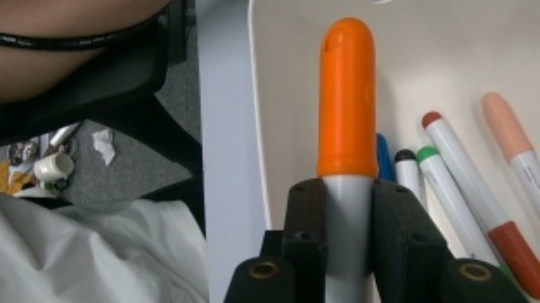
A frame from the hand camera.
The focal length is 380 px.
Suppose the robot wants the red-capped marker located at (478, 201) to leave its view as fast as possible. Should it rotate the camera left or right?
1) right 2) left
2)

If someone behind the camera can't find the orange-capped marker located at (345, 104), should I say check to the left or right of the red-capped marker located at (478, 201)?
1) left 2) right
1)

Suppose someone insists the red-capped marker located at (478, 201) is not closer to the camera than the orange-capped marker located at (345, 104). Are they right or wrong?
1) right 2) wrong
1)

